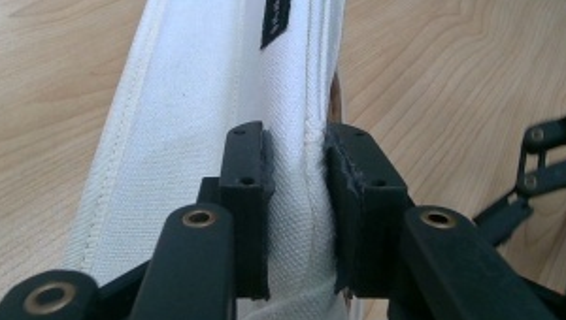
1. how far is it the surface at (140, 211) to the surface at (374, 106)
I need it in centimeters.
15.7 centimeters
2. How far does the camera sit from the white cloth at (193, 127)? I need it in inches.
7.7 inches
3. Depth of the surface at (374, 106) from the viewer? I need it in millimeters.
259 millimeters
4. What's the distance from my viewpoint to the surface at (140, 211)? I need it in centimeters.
17.0 centimeters
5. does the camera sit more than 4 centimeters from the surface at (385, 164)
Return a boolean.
true
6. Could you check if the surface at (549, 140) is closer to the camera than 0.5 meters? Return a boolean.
true
